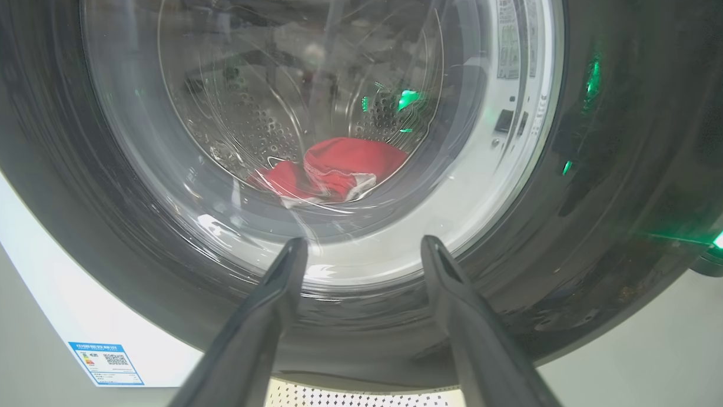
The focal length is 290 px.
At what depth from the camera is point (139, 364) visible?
0.376 meters

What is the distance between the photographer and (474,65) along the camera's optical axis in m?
0.252

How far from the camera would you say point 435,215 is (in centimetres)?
32.6

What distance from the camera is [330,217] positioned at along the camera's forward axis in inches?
13.04

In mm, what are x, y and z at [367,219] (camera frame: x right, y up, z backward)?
(7, -19, -323)

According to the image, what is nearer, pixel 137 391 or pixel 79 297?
pixel 79 297

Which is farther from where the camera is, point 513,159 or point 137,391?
point 137,391

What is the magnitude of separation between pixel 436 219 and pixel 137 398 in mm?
510

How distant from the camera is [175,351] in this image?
1.212ft

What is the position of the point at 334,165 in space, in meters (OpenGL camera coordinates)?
(-0.032, 0.046, -0.349)

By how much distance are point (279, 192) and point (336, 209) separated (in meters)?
0.070

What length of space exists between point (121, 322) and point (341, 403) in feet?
1.024

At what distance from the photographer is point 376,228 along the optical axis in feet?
1.068

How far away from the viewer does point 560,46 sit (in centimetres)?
23.9

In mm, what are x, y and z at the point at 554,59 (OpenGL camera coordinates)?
(173, 130, -246)

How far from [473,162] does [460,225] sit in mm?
73

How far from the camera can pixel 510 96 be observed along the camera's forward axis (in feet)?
0.879

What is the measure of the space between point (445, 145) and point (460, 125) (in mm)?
24

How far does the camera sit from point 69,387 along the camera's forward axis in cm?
40.7

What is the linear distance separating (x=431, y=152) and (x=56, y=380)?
0.646 metres
